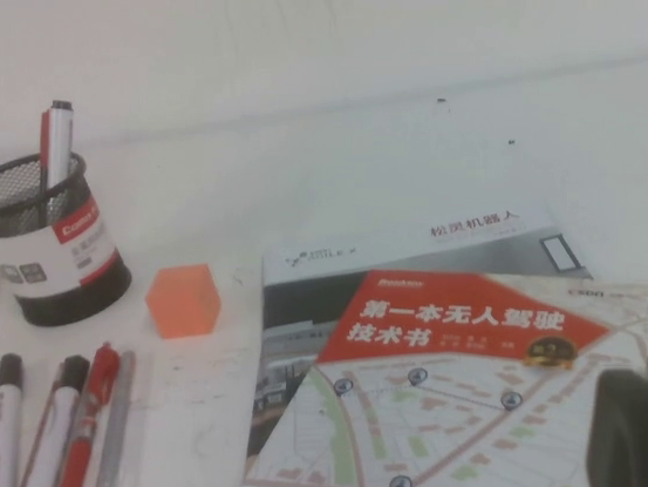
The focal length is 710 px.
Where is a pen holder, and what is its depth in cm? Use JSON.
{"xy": [63, 270], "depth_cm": 49.5}
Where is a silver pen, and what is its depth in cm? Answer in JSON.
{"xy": [123, 384], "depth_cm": 45.0}
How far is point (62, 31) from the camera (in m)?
0.738
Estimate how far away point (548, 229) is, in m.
0.506
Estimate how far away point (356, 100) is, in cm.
78.9
